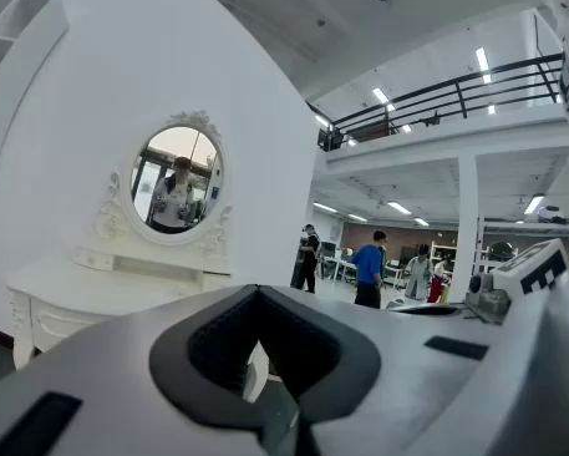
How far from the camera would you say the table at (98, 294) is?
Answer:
about 0.44 m
